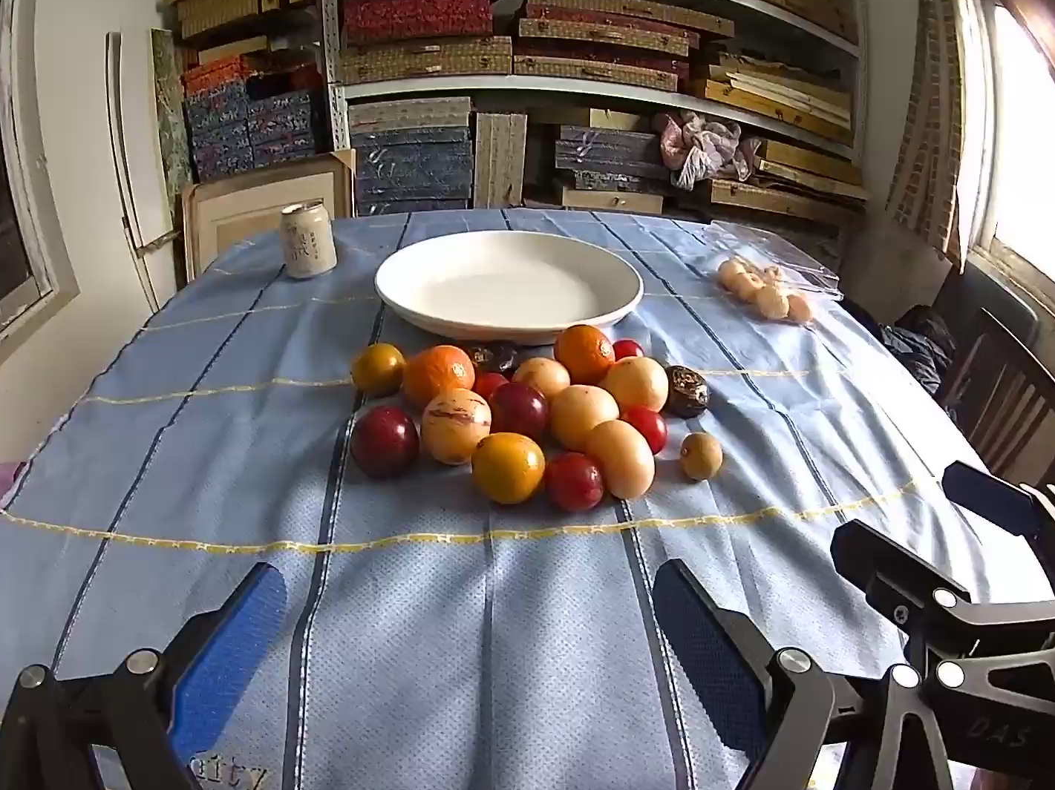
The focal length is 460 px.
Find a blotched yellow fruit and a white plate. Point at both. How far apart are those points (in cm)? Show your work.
Blotched yellow fruit: at (578, 408), depth ~ 27.1 cm
White plate: at (520, 287), depth ~ 45.8 cm
Offset across the image ~ 13.9 cm
Depth offset = 45.8 - 27.1 = 18.7 cm
Total distance = sqrt(offset across the image**2 + depth offset**2) = sqrt(13.9**2 + 18.7**2) = 23.3 cm
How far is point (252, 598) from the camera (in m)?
0.092
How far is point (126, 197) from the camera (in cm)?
101.3
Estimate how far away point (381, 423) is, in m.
0.255
